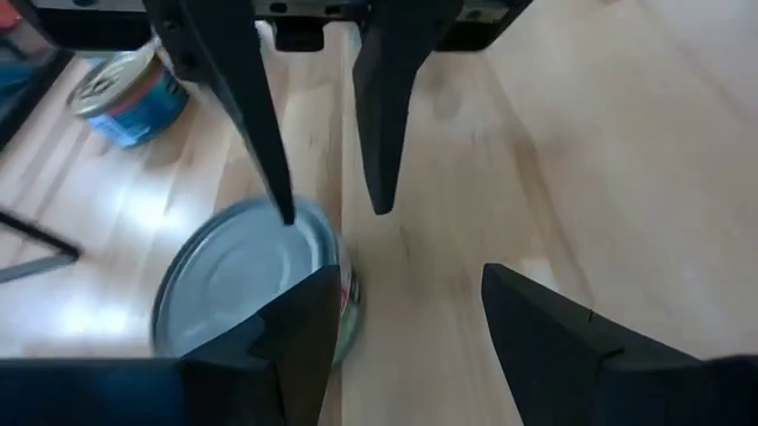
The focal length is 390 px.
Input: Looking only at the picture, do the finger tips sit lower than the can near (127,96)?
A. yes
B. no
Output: A
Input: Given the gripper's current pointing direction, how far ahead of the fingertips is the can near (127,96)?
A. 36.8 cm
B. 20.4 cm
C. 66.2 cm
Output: B
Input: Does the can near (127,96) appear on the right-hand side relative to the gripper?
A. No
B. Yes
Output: A
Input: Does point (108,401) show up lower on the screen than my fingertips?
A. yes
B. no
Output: A
